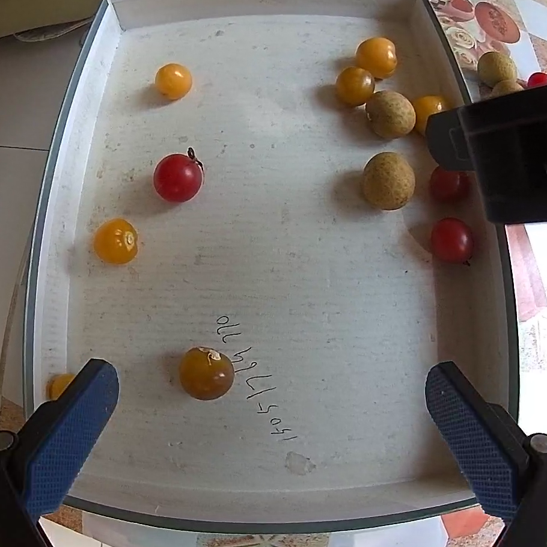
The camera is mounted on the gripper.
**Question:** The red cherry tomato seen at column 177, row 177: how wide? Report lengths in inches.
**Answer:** About 0.9 in across.

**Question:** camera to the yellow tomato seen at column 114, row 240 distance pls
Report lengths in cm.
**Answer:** 15.7 cm.

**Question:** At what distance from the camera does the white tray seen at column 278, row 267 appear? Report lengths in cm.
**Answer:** It's 16.8 cm away.

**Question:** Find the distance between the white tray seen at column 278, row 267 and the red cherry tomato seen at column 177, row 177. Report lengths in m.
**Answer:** They're about 0.061 m apart.

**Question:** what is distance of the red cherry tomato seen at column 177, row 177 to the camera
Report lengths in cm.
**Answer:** Looks like 16.0 cm.

